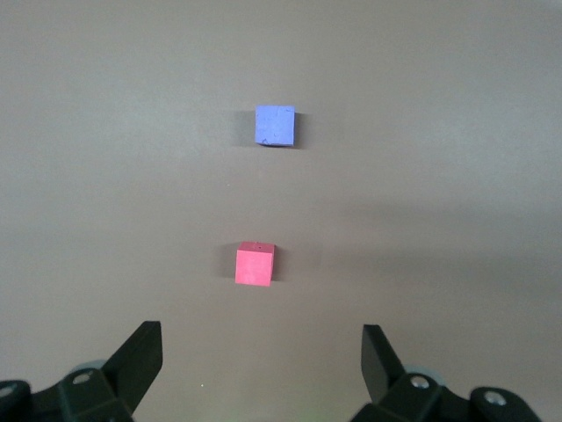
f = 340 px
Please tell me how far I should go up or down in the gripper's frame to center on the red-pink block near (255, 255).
You'd move 4.1 centimeters down.
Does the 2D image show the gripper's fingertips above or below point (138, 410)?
The gripper's fingertips appear above point (138, 410) in the 2D image.
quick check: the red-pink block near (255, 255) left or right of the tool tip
left
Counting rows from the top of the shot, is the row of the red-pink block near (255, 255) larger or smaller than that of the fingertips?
The row number is smaller for the red-pink block near (255, 255).
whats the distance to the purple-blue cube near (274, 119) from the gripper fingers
Approximately 42.8 centimeters.
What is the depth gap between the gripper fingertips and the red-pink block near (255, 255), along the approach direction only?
40.5 centimeters more.
